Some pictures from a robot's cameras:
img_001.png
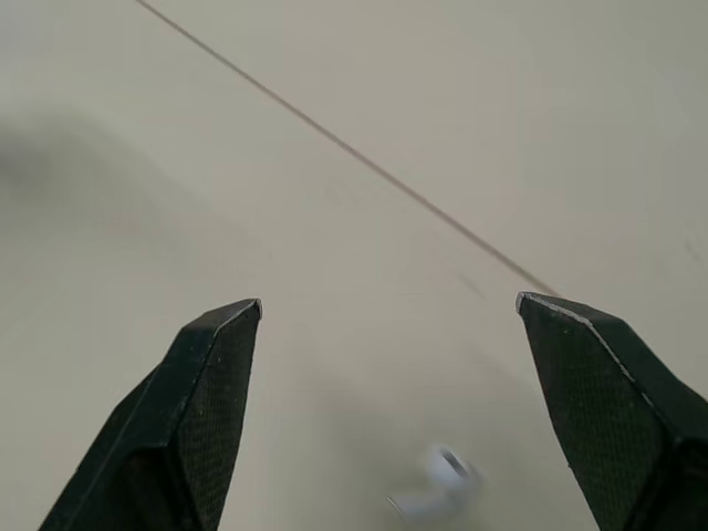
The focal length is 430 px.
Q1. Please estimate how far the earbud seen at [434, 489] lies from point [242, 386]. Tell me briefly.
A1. About 7.0 cm, straight-line.

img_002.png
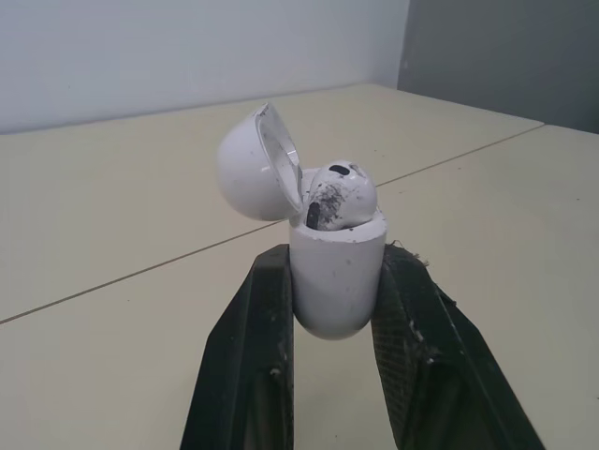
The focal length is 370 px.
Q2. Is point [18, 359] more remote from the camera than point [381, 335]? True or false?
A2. true

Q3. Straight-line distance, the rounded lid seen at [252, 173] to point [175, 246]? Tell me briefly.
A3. Roughly 22.8 cm in a straight line.

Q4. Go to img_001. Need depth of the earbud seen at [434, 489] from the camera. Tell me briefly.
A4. Around 12.3 cm.

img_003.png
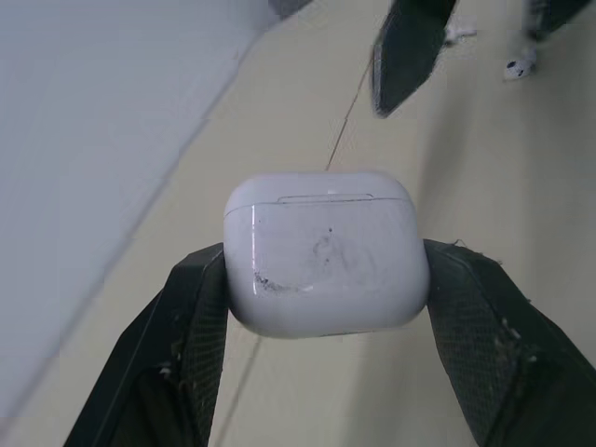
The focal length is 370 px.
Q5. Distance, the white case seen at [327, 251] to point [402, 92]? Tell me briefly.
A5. roughly 8.8 cm

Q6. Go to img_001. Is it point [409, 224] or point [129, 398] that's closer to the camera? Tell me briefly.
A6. Closer: point [129, 398]

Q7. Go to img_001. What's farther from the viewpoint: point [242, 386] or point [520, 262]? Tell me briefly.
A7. It would be point [520, 262].

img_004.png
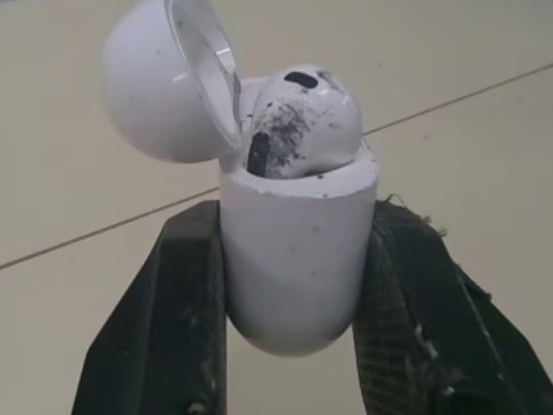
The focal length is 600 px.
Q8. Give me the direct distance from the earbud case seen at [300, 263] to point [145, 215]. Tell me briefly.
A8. It comes to 21.6 cm.

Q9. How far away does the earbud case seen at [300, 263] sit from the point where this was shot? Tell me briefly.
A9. About 7.4 cm.

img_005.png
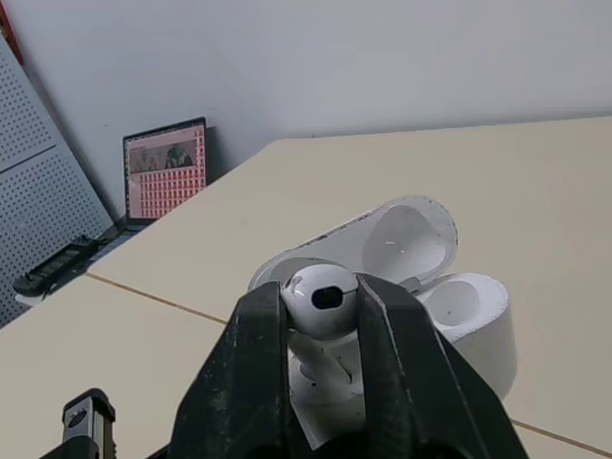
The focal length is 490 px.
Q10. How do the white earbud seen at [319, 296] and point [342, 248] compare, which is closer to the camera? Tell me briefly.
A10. The white earbud seen at [319, 296] is closer to the camera.

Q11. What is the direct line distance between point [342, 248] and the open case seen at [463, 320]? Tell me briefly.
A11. I get 3.2 cm.

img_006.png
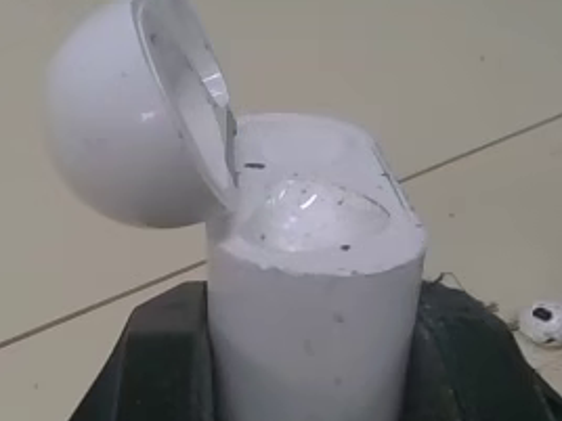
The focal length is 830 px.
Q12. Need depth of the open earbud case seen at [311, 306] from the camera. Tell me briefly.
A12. 7.1 cm or so.

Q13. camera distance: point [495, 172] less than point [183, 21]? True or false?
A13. false

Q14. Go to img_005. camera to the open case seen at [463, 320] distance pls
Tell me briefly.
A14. Roughly 11.0 cm.

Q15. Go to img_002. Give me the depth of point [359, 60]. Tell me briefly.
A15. Looks like 83.6 cm.

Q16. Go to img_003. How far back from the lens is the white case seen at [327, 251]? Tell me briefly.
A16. 8.3 cm or so.

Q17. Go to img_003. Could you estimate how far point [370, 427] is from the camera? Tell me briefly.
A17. Roughly 17.5 cm.

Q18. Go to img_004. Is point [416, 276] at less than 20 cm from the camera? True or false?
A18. true

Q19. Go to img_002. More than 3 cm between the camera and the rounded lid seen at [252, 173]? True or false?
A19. true

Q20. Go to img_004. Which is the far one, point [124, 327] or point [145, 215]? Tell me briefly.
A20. The farther one is point [145, 215].

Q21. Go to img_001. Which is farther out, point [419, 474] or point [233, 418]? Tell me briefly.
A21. Probably point [419, 474].

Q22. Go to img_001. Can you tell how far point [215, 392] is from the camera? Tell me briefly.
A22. It's about 7.0 cm away.

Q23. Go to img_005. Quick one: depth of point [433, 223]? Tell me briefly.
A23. It's roughly 12.1 cm from the lens.

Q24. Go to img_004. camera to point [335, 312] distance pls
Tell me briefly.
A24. Approximately 8.0 cm.

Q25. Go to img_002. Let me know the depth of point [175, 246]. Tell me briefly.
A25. 27.7 cm or so.

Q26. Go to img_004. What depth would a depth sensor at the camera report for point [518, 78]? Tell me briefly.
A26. Looks like 45.6 cm.

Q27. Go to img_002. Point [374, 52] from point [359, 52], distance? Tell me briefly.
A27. The distance is about 4.7 cm.

